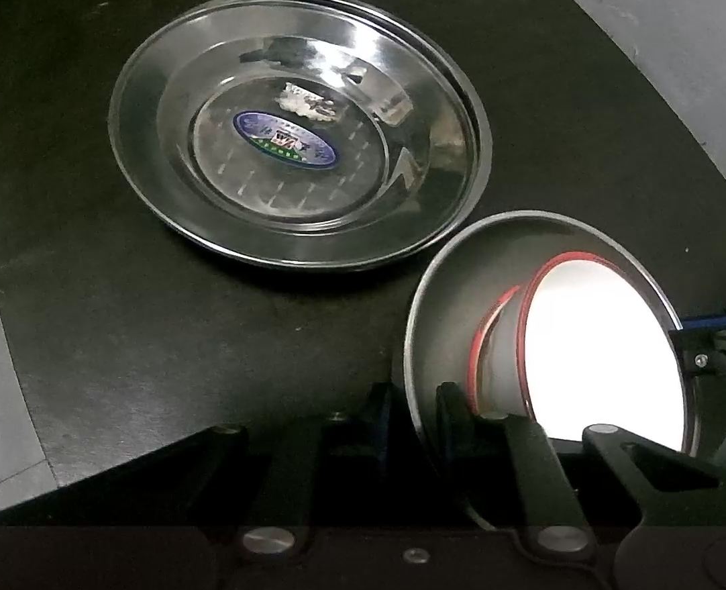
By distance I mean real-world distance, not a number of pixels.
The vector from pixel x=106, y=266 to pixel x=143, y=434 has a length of 7cm.
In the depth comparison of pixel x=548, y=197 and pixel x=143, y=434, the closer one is pixel x=143, y=434.
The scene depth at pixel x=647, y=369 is 16cm.
